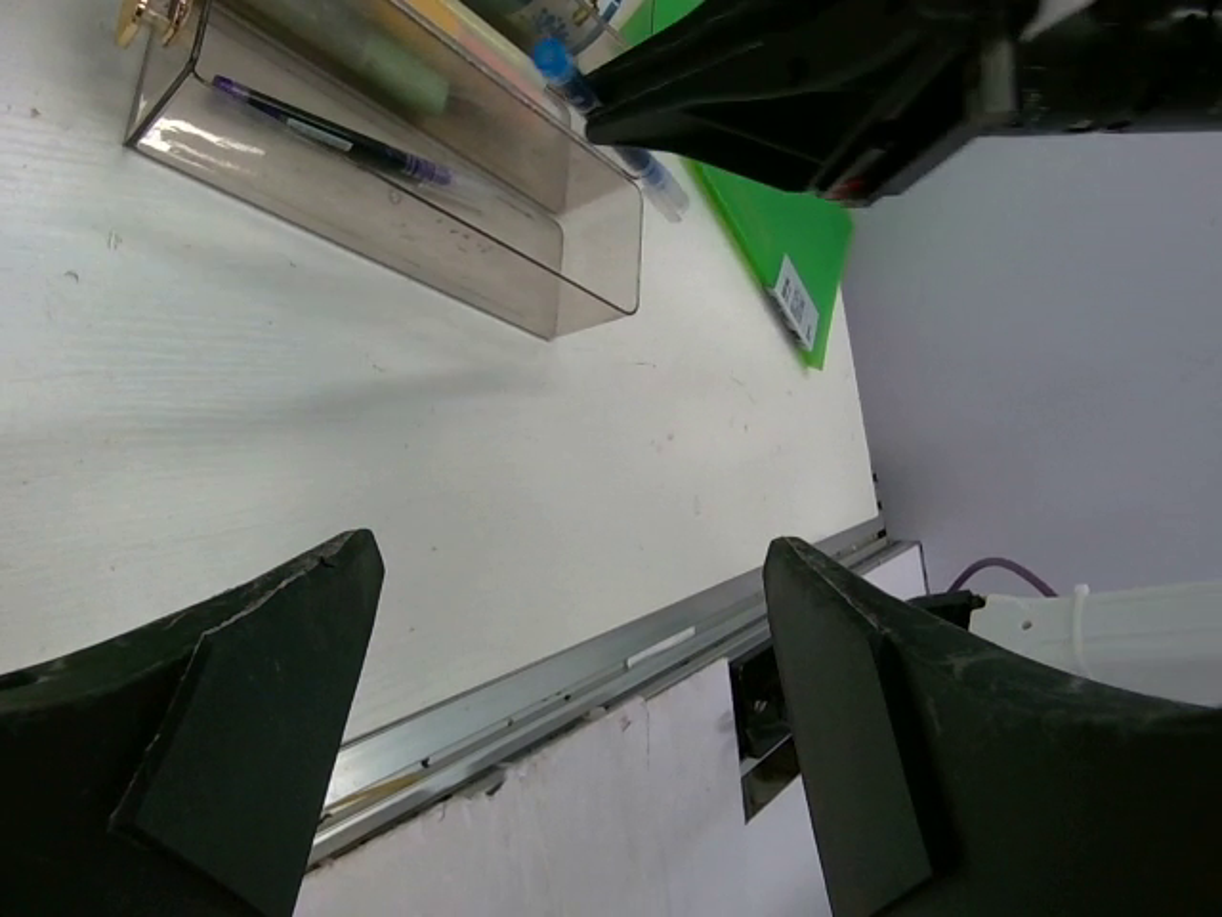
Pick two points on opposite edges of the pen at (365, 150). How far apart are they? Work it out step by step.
Real size ≈ 12.8 cm
Edge pixels: (223, 93), (477, 195)
Apparent size = √((477 − 223)² + (195 − 93)²) = 274 px
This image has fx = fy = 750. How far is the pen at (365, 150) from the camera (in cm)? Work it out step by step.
Depth = focal length × real size / apparent size = 750 × 12.8 / 274 = 35.0 cm
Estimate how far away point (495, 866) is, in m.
0.352
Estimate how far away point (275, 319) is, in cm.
30.6
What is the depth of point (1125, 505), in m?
0.684
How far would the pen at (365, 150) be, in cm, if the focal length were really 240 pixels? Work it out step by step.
Depth = focal length × real size / apparent size = 240 × 12.8 / 274 = 11.2 cm
